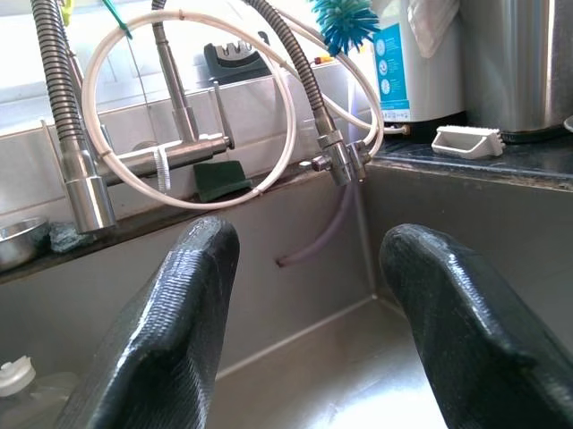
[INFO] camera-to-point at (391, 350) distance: 18 inches
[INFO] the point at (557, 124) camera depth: 14 inches
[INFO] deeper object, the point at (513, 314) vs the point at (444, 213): the point at (444, 213)
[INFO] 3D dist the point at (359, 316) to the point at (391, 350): 3 inches
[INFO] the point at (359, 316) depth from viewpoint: 21 inches
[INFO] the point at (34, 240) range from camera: 14 inches
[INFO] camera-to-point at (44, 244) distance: 15 inches
